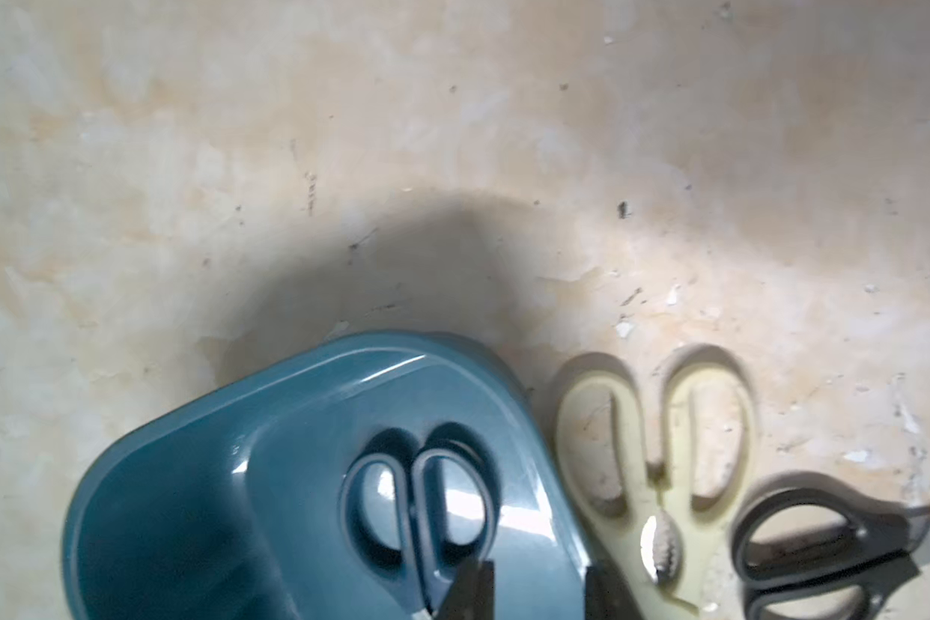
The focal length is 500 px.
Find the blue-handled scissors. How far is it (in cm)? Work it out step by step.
Location: (400, 535)
Endpoints: (365, 566), (478, 453)
Size in the image = √((478 − 365)² + (566 − 453)²) = 160 px
Actual size ≈ 6.6 cm
Depth = focal length × actual size / size in the image = 500 × 6.6 / 160 = 20.6 cm
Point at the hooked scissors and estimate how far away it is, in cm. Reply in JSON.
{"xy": [666, 597], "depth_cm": 21.9}
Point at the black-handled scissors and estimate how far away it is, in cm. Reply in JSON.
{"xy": [870, 557], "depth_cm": 20.4}
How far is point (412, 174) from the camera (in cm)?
20.7
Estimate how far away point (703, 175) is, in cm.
20.1
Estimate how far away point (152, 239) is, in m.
0.21
